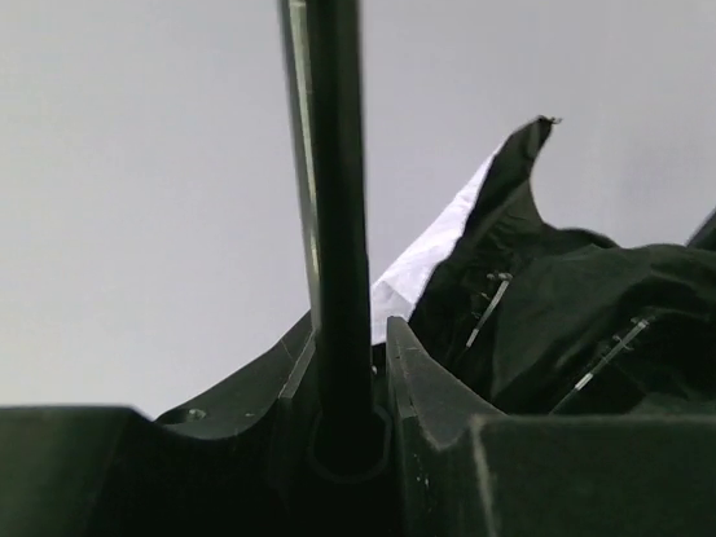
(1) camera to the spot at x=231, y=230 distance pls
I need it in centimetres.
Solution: The spot at x=231, y=230 sits about 47.2 centimetres away.
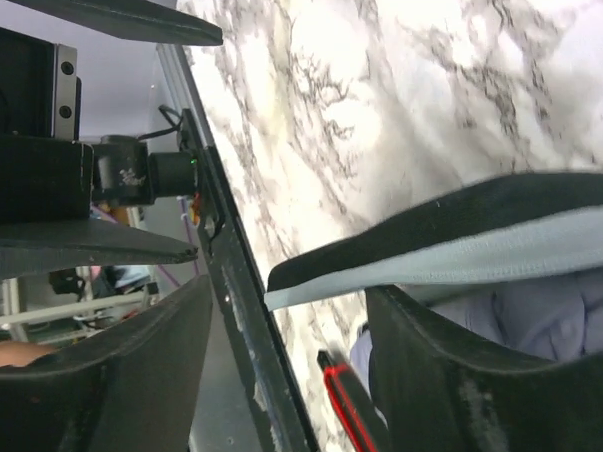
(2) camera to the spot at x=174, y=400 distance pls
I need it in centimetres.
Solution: The spot at x=174, y=400 sits about 10.4 centimetres away.
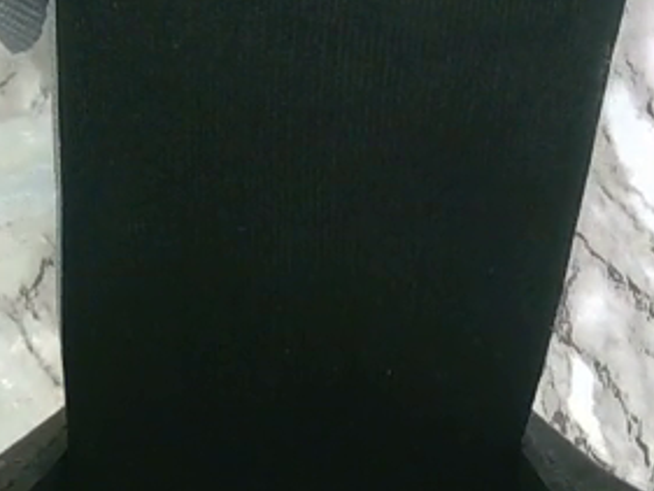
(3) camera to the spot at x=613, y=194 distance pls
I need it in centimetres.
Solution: The spot at x=613, y=194 sits about 16.6 centimetres away.
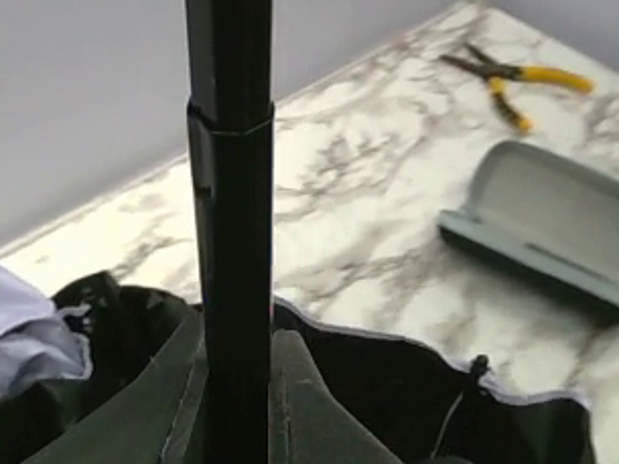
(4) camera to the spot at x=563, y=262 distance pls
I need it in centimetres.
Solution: The spot at x=563, y=262 sits about 69.6 centimetres away.
